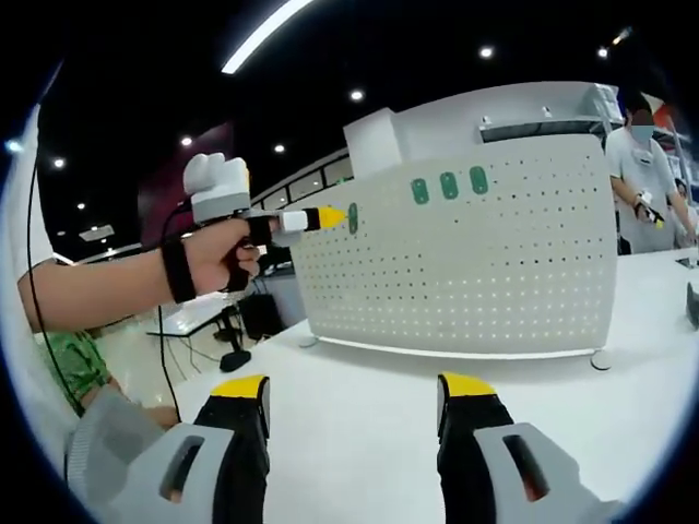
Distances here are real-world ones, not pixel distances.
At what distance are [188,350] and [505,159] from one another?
11.808ft

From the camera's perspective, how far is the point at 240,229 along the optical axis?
0.687 feet

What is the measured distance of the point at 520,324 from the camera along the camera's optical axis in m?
0.312

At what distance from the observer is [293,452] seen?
23.8cm

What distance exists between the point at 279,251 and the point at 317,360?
8.471 feet

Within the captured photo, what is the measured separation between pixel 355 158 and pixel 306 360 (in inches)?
112.23

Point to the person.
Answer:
[647, 175]

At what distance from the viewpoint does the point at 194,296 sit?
181 millimetres

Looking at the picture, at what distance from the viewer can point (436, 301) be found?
399mm

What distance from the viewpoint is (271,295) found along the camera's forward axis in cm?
259.8

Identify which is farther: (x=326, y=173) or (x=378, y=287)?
(x=326, y=173)

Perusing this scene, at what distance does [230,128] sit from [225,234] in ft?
2.205

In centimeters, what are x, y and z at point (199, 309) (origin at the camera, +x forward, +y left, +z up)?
(77.0, 61.6, -15.8)

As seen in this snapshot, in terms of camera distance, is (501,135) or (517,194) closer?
(517,194)

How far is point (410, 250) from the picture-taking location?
1.333 feet

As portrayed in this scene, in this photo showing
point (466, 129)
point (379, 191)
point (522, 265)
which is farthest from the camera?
point (466, 129)

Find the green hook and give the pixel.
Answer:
(354, 217)

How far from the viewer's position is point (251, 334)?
8.751 feet

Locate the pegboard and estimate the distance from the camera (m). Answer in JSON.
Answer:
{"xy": [493, 273], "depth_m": 0.327}

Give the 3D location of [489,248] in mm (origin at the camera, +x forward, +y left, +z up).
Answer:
(321, -218, 35)
